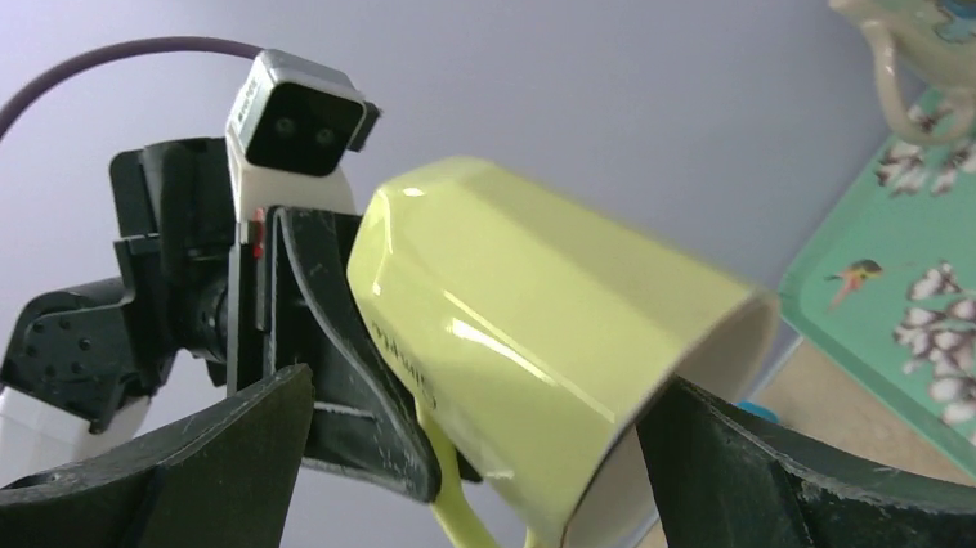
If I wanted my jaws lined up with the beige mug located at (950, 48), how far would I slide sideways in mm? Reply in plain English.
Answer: 323 mm right, more or less.
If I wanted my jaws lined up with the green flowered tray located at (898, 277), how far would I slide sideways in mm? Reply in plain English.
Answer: 314 mm right, more or less.
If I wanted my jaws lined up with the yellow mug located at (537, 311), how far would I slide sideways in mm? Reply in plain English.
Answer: 16 mm right, more or less.
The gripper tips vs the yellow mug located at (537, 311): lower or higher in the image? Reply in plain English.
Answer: In the image, the gripper tips appear lower than the yellow mug located at (537, 311).
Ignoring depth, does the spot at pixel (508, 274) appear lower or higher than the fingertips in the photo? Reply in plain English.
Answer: The spot at pixel (508, 274) is higher in the photo.
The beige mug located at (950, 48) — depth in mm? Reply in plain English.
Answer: It's 371 mm away.
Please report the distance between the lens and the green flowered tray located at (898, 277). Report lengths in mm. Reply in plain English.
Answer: The green flowered tray located at (898, 277) sits about 407 mm away.
